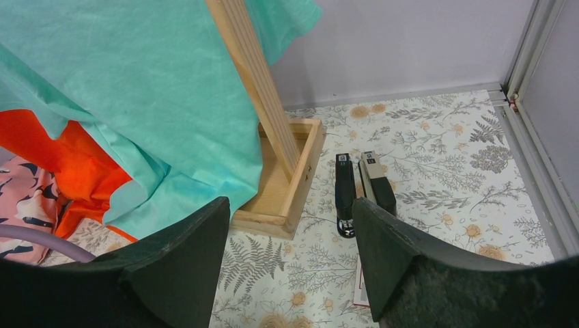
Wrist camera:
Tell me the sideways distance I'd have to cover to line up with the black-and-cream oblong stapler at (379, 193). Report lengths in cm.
12.8 cm right
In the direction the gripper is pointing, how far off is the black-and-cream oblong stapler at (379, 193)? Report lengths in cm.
16.6 cm
